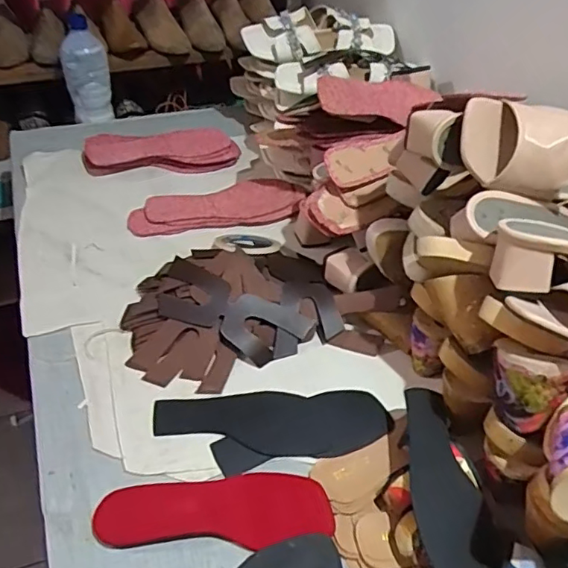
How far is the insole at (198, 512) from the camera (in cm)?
58.0
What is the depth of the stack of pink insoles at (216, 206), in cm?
92.4
